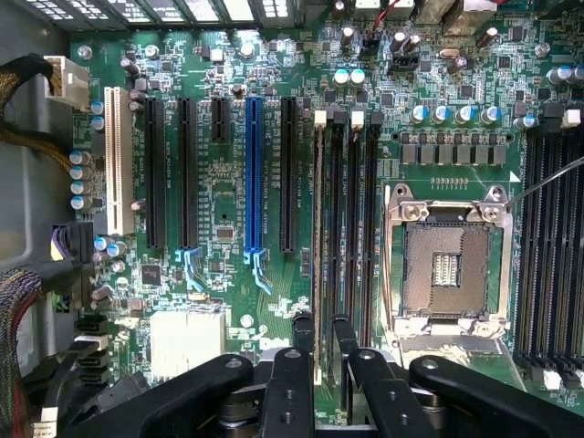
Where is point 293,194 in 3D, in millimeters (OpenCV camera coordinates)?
(1, -17, 216)

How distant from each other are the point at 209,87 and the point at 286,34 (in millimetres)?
56

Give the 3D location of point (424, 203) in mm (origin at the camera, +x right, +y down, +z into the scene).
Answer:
(78, -11, 210)

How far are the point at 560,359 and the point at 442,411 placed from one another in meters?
0.171

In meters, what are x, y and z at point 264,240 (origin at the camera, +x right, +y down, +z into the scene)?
(-0.017, 0.011, 0.222)

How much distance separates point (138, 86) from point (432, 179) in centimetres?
18.6

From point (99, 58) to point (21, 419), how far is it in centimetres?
19.9

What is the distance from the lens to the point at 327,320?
0.221 metres

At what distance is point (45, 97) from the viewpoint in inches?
7.83

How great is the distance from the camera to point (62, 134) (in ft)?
0.716

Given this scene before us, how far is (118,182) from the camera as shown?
0.209m

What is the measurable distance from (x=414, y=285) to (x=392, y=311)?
0.021m

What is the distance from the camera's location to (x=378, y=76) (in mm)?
211

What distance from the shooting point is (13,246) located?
190 mm

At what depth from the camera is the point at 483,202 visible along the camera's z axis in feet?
0.690

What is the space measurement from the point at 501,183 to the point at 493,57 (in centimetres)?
7.3

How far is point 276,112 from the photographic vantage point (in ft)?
0.708

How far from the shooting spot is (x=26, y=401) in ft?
0.545
